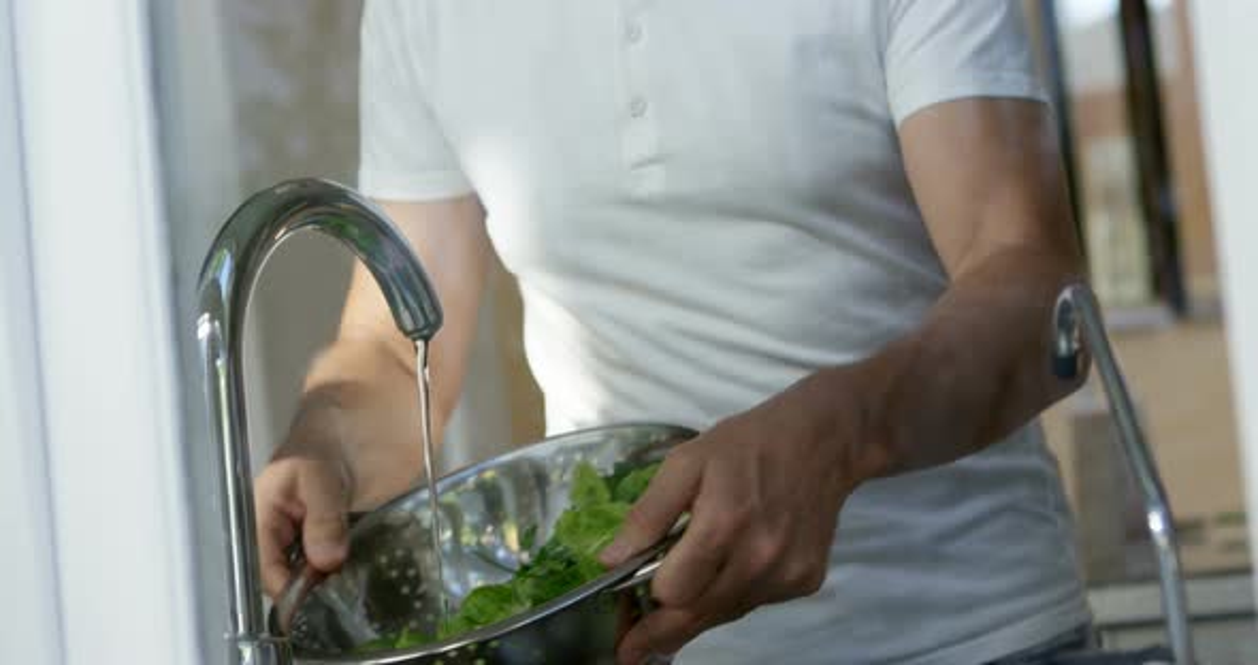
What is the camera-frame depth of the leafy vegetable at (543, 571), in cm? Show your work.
Opposite edges: (364, 648), (657, 463)
Actual size parallel to the image plane ≈ 20.8 cm
Size in pixels = √((657 − 364)² + (648 − 463)²) = 347 px
Focal length ≈ 2970 px
Distance from the camera = focal length × actual size / size in pixels = 2970 × 20.8 / 347 = 178.0 cm
